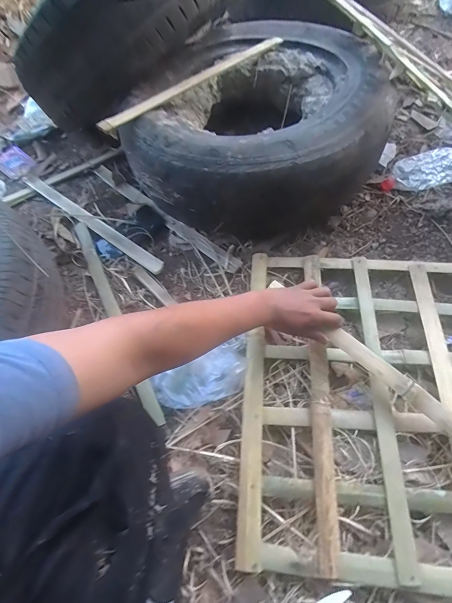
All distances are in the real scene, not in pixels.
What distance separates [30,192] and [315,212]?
2.425 ft

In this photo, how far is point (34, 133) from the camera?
3.132ft

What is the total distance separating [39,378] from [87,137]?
0.954 m

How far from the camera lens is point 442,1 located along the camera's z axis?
105.7 centimetres

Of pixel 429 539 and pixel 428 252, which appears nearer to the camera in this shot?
pixel 429 539

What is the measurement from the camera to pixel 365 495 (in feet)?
1.426

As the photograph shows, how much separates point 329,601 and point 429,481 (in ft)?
0.730

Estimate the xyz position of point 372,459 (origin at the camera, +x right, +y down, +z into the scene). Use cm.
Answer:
(21.9, 23.6, 46.5)

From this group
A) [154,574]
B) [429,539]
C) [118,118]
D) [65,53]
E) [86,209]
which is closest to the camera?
[154,574]

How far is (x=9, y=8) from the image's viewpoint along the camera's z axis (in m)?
1.208

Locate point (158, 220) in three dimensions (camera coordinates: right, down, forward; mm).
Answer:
(-172, -205, 789)

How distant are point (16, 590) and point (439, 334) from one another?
2.163 feet

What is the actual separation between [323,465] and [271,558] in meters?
0.138

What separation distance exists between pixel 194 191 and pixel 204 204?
0.032 meters

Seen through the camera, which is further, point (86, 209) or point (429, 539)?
point (86, 209)

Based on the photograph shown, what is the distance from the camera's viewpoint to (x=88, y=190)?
2.625ft

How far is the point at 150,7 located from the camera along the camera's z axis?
1.908 feet

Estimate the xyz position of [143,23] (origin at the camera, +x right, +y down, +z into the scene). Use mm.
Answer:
(-156, -524, 585)

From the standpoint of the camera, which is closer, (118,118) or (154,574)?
(154,574)

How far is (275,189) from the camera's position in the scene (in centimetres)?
54.1

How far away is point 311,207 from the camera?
0.610 metres

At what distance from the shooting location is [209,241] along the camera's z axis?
0.680 metres

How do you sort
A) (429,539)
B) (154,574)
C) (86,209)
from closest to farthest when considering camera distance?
(154,574) < (429,539) < (86,209)
